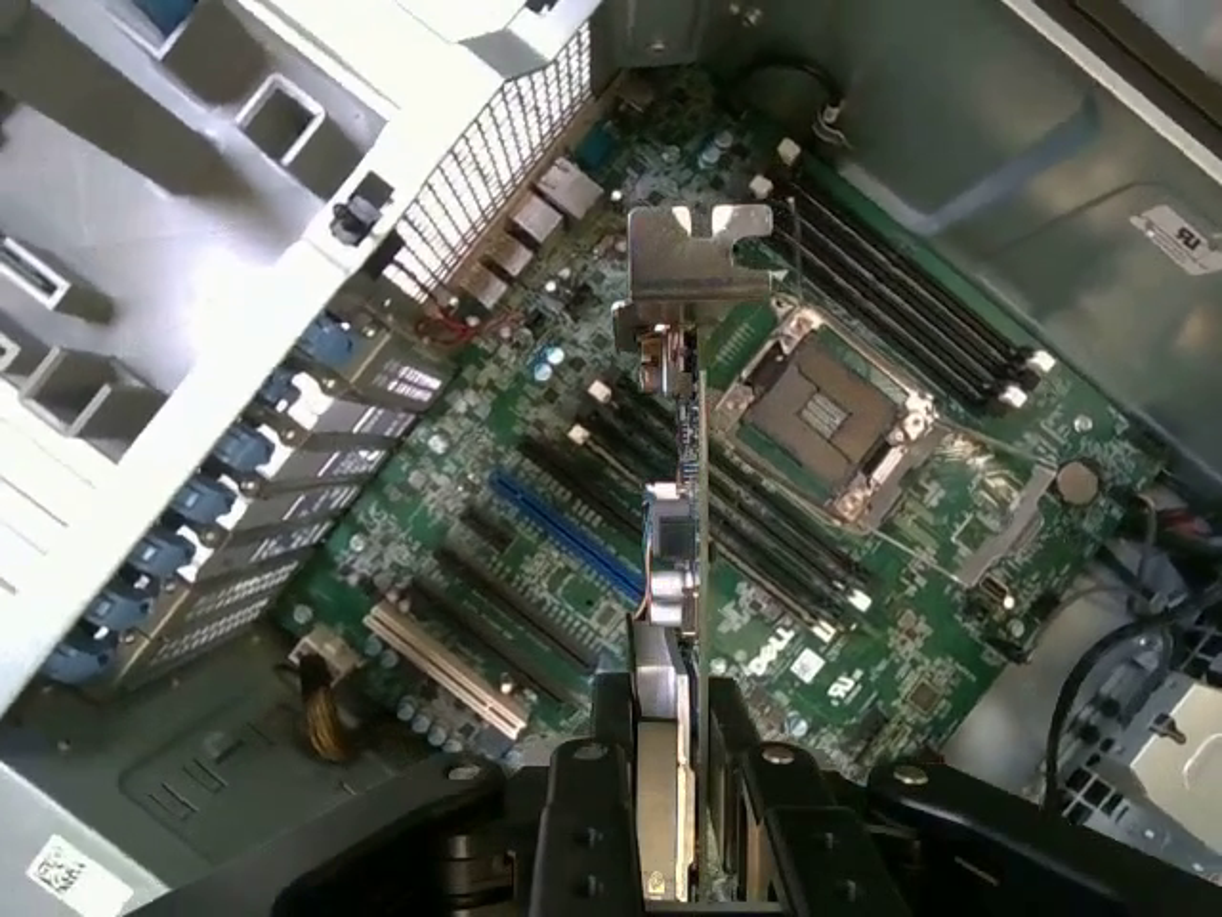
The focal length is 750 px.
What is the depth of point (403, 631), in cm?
33.2
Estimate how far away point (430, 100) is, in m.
0.192
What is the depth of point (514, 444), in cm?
34.3
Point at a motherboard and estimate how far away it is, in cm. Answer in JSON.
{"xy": [919, 476], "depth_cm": 34.3}
